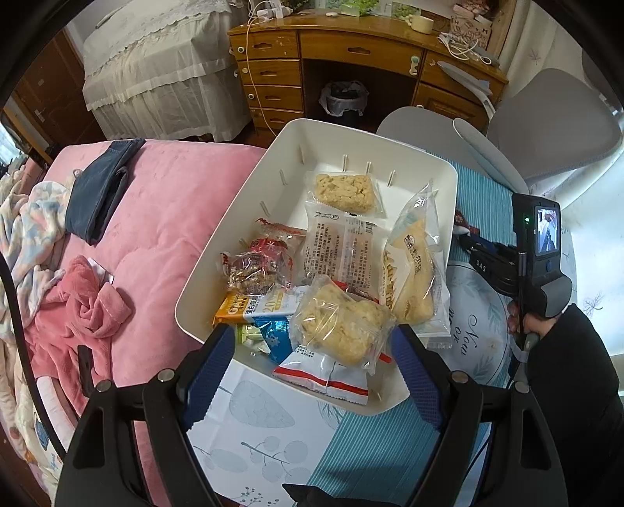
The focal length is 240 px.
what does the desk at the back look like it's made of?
The desk looks like it's made of wood.

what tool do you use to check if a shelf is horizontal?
A spirit level

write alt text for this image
A bin of packaged snacks sits in a bedroom, with black gripper jaws in front and a hand holding a device at the right.

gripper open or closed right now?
Open

Checking: how far is the pink bed located at (156, 218) from my camera right now? Give it in inches. Return JSON.
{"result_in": 20.6}

